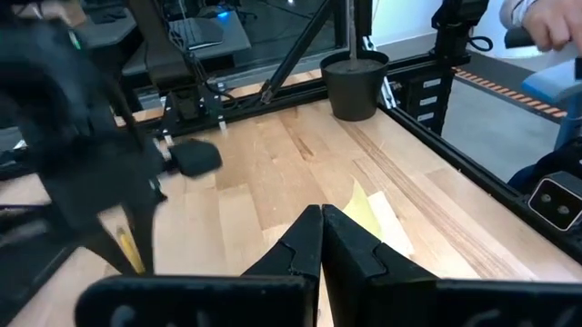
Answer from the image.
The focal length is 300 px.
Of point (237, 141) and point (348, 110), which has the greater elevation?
Point (348, 110).
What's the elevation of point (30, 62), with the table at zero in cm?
About 24.1 cm.
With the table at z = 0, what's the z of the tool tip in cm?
About 19.5 cm.
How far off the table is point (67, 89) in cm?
About 22.0 cm.
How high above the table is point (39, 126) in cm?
About 20.6 cm.
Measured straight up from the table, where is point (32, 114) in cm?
About 21.3 cm.
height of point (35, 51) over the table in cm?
About 24.5 cm.
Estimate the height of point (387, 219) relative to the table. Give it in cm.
About 5.0 cm.
